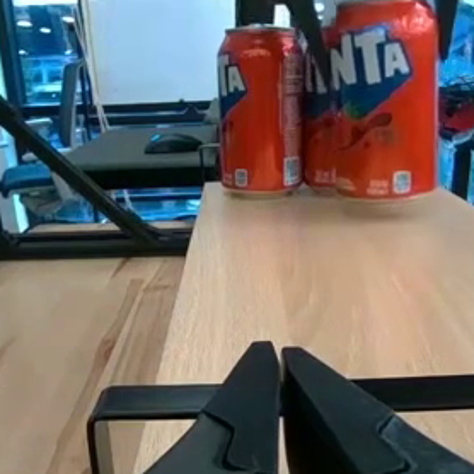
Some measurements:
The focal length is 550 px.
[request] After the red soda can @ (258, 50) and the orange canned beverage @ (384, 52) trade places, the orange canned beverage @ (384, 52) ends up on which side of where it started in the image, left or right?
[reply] left
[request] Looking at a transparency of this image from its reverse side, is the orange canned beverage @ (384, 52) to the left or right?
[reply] left
